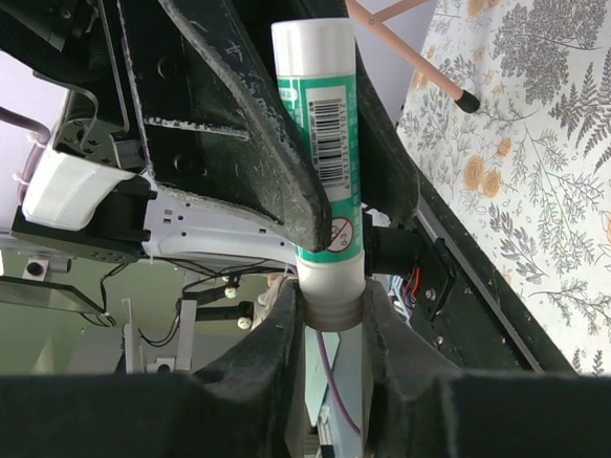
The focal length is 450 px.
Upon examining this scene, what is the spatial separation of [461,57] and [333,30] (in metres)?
0.517

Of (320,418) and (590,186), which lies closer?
(590,186)

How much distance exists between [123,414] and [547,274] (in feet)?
1.303

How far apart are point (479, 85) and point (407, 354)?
496mm

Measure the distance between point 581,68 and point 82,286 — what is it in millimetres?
895

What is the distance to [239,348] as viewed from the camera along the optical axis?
3.46 inches

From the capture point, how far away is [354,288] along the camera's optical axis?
0.122 meters

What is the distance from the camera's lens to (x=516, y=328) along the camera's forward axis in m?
0.402

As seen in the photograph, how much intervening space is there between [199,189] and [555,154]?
0.339 meters

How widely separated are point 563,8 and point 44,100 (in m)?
0.701

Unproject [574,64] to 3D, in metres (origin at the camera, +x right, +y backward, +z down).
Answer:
(0.226, -0.363, -0.138)

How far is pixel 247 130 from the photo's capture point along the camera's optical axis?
0.381 feet

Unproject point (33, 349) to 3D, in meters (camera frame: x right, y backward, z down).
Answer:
(-1.763, -3.048, 0.783)

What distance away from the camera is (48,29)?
0.205m

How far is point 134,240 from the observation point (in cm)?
49.1

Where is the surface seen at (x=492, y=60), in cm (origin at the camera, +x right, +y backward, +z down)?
(20.7, -48.7, -18.7)

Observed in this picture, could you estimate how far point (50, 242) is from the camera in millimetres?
462

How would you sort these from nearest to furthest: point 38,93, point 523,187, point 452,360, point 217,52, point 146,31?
point 452,360 → point 217,52 → point 146,31 → point 523,187 → point 38,93

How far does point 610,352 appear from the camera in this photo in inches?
11.72

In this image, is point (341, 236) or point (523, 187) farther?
point (523, 187)

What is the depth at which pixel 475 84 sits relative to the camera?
51.3 cm

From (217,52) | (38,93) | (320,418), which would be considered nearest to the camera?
(217,52)

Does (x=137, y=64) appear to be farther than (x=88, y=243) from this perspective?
No
